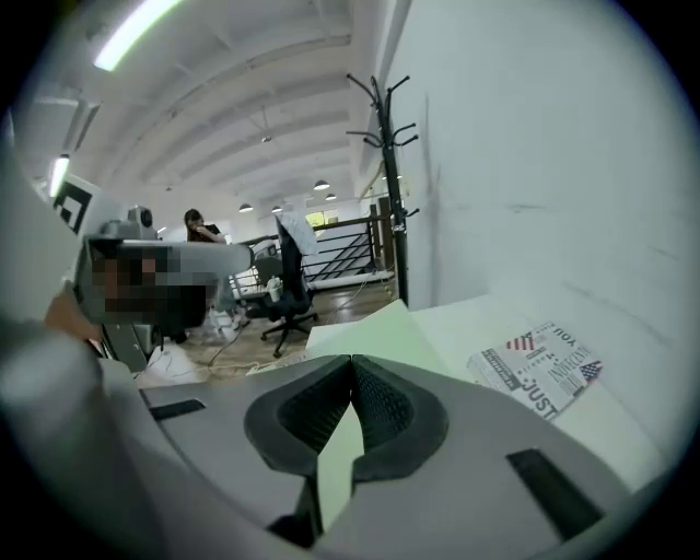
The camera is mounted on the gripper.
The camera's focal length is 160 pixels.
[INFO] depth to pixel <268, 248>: 2003 millimeters.
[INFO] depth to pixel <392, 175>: 682 millimeters.
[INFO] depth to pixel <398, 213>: 736 millimeters.
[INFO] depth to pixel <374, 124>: 1571 millimeters.
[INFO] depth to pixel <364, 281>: 2548 millimeters.
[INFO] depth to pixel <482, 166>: 392 millimeters.
